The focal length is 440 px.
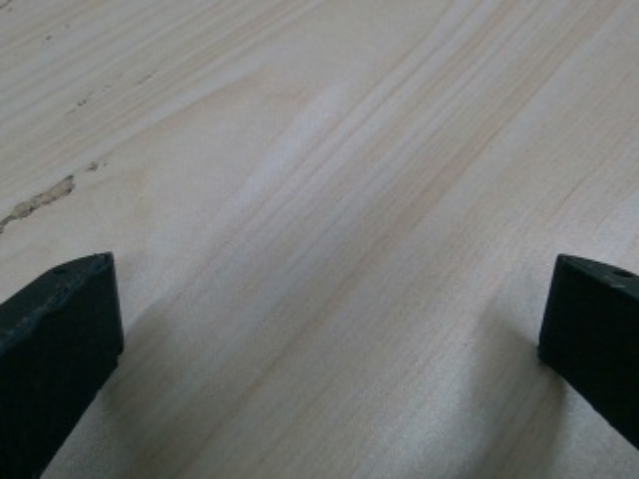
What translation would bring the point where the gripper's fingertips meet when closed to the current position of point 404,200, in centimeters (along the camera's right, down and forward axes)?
(2.1, -1.8, 0.8)

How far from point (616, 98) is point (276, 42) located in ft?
0.361

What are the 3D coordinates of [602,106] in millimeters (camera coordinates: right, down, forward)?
(88, -42, 140)

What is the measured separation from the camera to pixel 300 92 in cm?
13.6

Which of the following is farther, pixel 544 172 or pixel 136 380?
pixel 544 172

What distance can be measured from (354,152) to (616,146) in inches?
3.08

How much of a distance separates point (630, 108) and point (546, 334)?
3.55 inches

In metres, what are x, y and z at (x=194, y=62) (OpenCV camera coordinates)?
(-0.041, -0.058, 0.140)

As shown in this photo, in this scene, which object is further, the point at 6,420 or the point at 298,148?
the point at 298,148

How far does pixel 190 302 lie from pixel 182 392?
0.021m

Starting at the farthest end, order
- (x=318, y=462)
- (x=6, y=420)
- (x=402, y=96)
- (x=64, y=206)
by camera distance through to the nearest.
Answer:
1. (x=402, y=96)
2. (x=64, y=206)
3. (x=318, y=462)
4. (x=6, y=420)

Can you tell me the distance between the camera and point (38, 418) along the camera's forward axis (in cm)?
6.0

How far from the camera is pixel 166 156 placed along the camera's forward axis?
0.123 m

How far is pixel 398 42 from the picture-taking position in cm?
14.8

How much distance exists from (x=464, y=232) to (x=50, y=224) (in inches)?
4.38

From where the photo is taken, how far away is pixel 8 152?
0.120 meters

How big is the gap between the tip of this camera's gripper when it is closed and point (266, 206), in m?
0.024

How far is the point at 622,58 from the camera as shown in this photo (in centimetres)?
15.0

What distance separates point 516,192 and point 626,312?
0.060 m

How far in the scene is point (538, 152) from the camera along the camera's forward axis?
132 millimetres

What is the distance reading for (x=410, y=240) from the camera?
117 millimetres

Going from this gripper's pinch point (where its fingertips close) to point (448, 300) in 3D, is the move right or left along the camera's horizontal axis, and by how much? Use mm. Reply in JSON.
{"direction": "right", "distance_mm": 30}

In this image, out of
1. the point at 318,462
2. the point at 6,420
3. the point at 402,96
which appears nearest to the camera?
the point at 6,420

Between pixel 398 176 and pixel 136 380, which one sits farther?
pixel 398 176

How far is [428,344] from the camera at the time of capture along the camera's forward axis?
10.6 centimetres

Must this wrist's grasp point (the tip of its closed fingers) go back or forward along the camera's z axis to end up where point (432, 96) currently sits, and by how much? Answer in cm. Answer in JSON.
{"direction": "forward", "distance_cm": 2.5}

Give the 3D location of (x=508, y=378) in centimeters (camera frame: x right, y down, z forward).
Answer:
(4.4, 3.2, 10.4)
